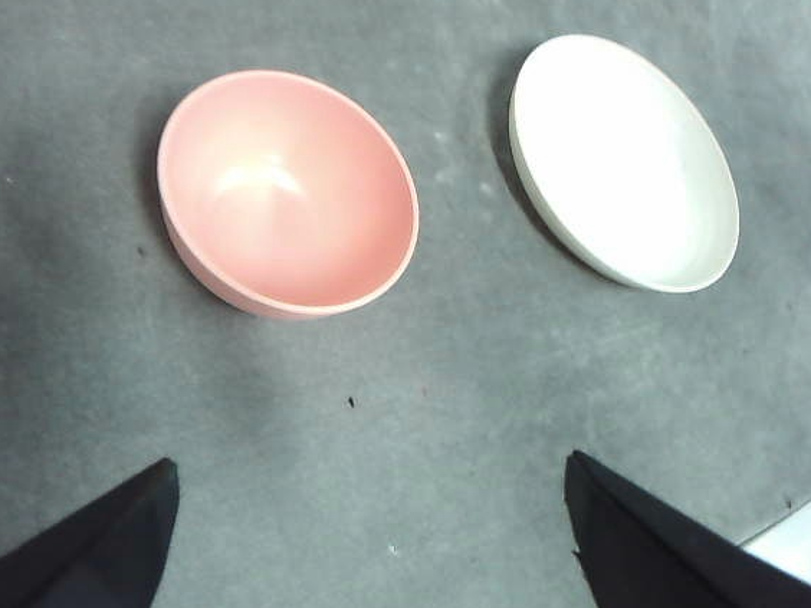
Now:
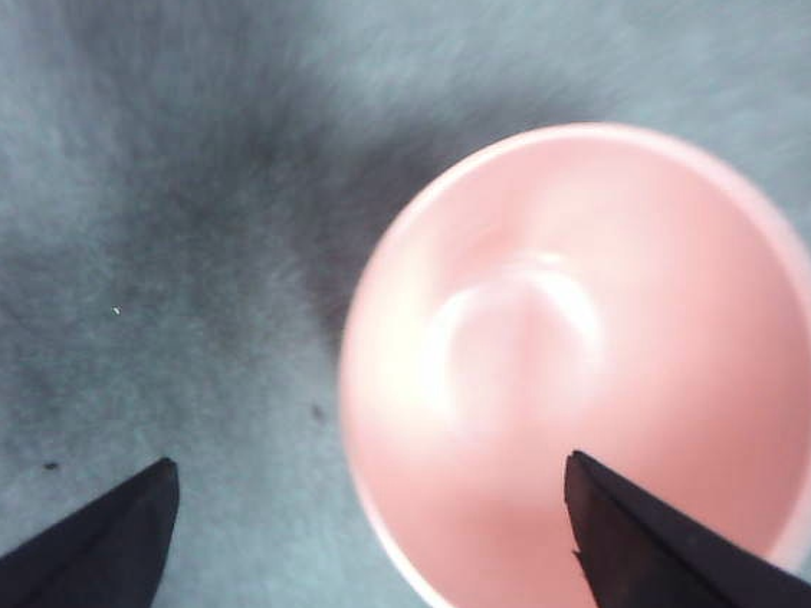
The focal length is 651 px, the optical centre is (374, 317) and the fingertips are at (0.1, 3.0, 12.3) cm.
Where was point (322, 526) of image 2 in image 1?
[144, 317]
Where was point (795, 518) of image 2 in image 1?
[400, 265]
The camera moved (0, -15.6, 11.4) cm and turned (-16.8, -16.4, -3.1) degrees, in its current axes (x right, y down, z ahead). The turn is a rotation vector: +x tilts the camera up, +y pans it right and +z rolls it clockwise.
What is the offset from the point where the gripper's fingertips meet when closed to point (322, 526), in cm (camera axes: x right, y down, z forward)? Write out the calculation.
Same point in image 1: (144, 317)
Lens distortion: small
Corrected for the turn = (144, 317) rotated by (16.8, 16.4, 3.1) degrees = (340, 117)
Shift in y = 117 - 526 = -409 px
Pixels from centre = 117 - 317 = -200 px
Depth = (focal length · move down - pixels from centre · move ahead) / shift = (651 · (-15.6) - (-200) · 11.4) / (-409) = (-10155.6 - (-2280)) / (-409) = -7875.6 / (-409) = 19.3 cm
Right of the camera = (x - centre x) · depth / focal length = (322 - 374) · 19.3 / 651 = -1.5 cm
Down from the camera = (y - centre y) · depth / focal length = (526 - 317) · 19.3 / 651 = 6.2 cm
Offset = (right, down, depth) - fingertips = (-1.5, 6.2, 19.3) - (0.1, 3.0, 12.3) = (-1.6, 3.2, 7.0) cm
If I closed now, would that point be between the fingertips? no
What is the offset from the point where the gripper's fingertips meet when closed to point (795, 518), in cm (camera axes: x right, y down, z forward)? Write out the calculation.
Same point in image 1: (400, 265)
Lens distortion: small
Corrected for the turn = (400, 265) rotated by (16.8, 16.4, 3.1) degrees = (614, 59)
Shift in y = 59 - 518 = -459 px
Pixels from centre = 59 - 317 = -258 px
Depth = (focal length · move down - pixels from centre · move ahead) / shift = (651 · (-15.6) - (-258) · 11.4) / (-459) = (-10155.6 - (-2941.2)) / (-459) = -7214.4 / (-459) = 15.7 cm
Right of the camera = (x - centre x) · depth / focal length = (795 - 374) · 15.7 / 651 = 10.2 cm
Down from the camera = (y - centre y) · depth / focal length = (518 - 317) · 15.7 / 651 = 4.8 cm
Offset = (right, down, depth) - fingertips = (10.2, 4.8, 15.7) - (0.1, 3.0, 12.3) = (10.1, 1.8, 3.4) cm
If I closed now, would that point be between the fingertips? no
